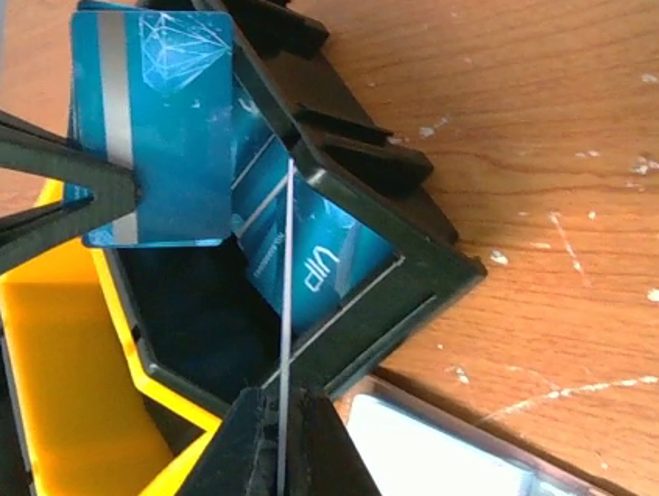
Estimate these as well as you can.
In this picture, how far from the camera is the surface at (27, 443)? Somewhere near 311 mm.
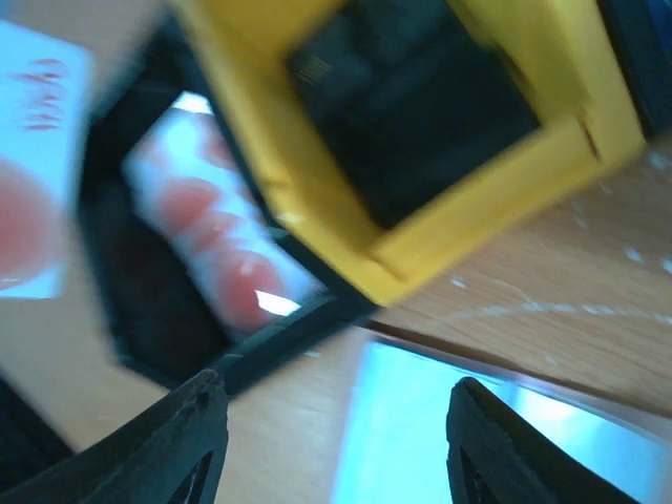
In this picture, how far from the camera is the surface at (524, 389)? Somewhere near 184 mm.
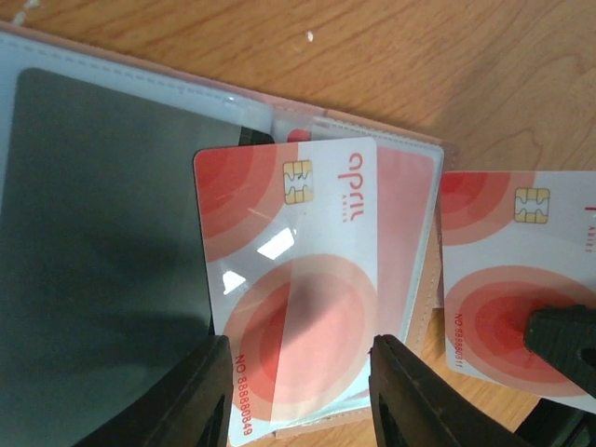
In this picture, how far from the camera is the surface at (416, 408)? Somewhere near 62 mm.
